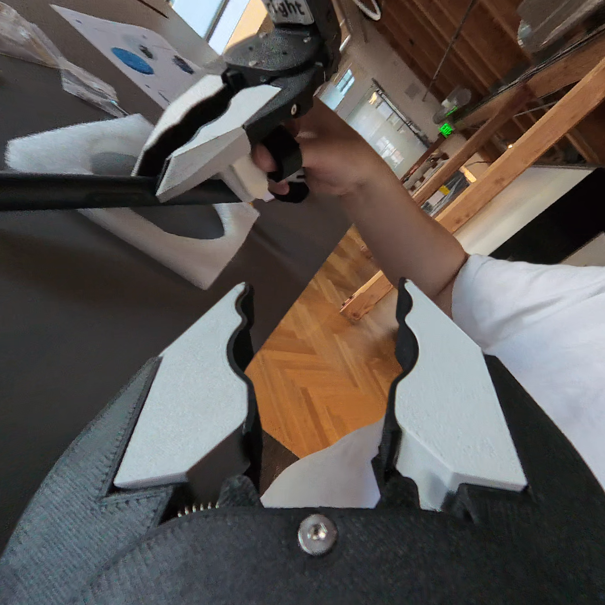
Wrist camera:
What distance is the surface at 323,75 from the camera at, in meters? 0.22 m
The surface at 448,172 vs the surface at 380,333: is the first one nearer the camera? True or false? false
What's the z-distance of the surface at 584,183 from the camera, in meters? 4.03 m
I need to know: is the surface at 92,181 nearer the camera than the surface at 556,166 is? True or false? true
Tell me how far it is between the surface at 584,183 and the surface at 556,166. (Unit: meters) 0.89 m
